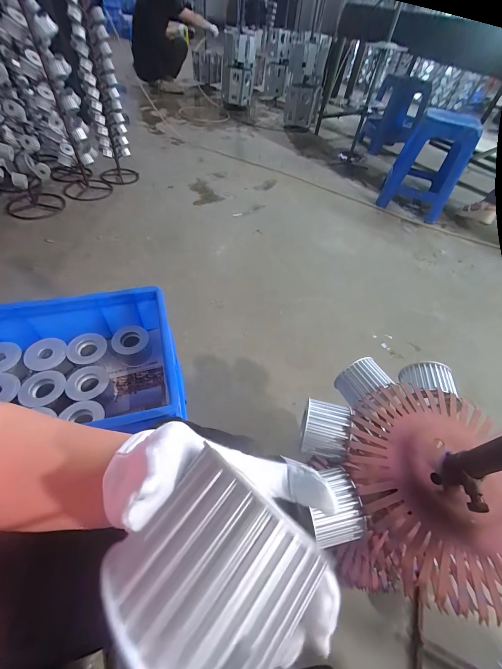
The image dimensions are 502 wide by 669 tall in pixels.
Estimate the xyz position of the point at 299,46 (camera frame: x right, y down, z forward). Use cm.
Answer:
(30.3, -179.6, 166.9)

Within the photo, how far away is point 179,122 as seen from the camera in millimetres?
2128

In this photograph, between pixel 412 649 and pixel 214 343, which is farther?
pixel 214 343

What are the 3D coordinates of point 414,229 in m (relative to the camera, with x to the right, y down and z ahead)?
(0.833, -0.535, 1.365)

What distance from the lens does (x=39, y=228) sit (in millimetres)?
1125

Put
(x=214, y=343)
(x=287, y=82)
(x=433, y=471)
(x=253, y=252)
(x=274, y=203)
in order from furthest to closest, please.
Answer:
(x=287, y=82)
(x=274, y=203)
(x=253, y=252)
(x=214, y=343)
(x=433, y=471)

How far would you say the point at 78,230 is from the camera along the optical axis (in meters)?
1.154

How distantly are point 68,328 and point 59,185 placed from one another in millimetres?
1200

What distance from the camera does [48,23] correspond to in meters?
0.946

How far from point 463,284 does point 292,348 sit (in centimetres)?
83.4

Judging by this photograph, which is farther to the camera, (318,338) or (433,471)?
(318,338)

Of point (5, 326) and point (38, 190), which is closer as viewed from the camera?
point (5, 326)

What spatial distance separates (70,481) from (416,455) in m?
0.345

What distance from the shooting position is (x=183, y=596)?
8.9 centimetres

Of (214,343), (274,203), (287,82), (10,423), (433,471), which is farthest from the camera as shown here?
(287,82)

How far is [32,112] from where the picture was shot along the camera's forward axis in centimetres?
119.7

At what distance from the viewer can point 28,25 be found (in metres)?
0.892

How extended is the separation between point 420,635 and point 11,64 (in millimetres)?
2141

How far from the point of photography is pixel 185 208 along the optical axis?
1377 mm

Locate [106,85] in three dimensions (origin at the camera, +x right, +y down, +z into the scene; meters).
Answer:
(-0.618, -1.069, 1.148)

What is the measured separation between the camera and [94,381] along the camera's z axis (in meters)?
0.548

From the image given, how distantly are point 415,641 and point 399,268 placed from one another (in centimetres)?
121.3

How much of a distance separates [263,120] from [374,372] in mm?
2566
